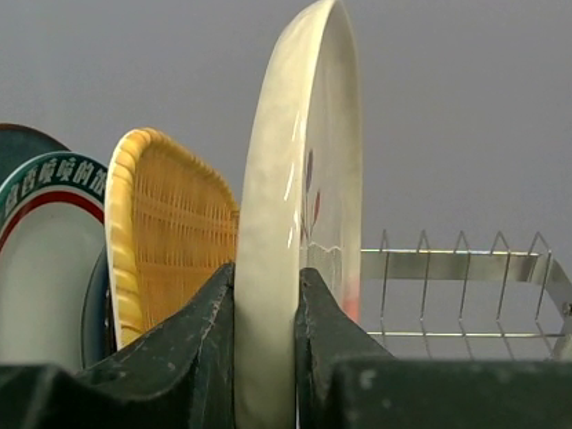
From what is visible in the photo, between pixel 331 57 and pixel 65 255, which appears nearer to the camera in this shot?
pixel 331 57

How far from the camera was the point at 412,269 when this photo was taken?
0.42 m

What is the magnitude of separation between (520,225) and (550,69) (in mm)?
161

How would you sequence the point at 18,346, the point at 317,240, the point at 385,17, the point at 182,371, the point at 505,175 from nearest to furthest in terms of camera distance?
the point at 182,371
the point at 317,240
the point at 18,346
the point at 385,17
the point at 505,175

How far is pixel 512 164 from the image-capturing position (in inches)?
20.03

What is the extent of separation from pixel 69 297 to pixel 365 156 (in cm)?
30.4

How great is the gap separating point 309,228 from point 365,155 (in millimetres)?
312

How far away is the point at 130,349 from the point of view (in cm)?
8.8

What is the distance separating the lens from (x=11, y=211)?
0.25 metres

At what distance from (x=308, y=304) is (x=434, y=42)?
1.286 ft

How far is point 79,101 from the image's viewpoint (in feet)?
1.58

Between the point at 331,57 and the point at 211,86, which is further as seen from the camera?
the point at 211,86

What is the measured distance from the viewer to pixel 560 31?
1.446 ft

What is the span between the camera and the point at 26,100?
480 mm

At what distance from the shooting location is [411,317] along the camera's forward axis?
0.61 m

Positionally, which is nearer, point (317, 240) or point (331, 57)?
point (331, 57)

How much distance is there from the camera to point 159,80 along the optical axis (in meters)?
0.47

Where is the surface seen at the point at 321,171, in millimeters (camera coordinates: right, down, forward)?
(14, -16, 210)

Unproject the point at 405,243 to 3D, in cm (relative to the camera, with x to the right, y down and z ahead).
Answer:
(12.4, 3.0, 56.1)

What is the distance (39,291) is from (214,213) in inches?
4.61

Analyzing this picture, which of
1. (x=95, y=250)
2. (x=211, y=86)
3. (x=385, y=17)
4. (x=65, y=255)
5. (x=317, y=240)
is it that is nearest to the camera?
(x=317, y=240)

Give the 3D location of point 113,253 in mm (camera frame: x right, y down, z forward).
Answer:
(-66, 15, 207)

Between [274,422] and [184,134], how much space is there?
413 millimetres
